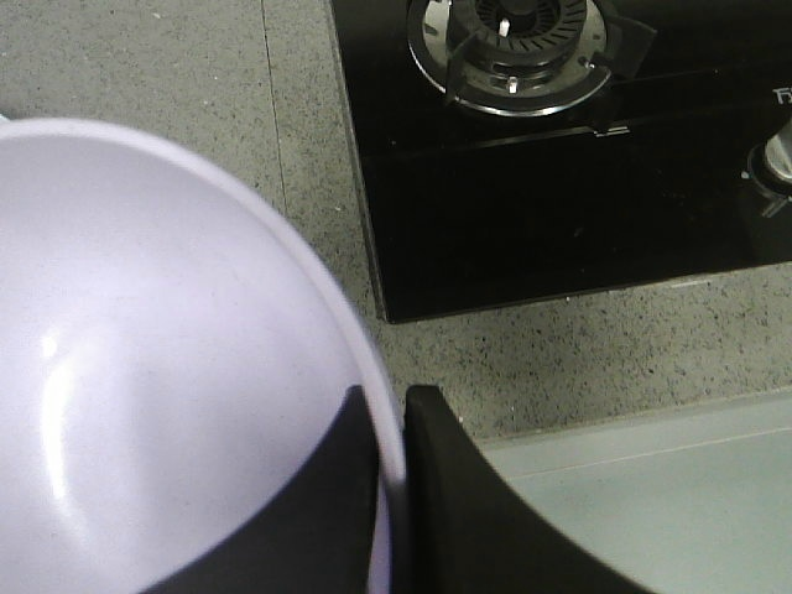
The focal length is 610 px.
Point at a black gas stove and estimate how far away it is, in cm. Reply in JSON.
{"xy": [553, 147], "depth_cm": 46.6}
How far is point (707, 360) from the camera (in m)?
0.398
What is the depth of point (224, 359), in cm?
15.5
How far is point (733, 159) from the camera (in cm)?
46.1
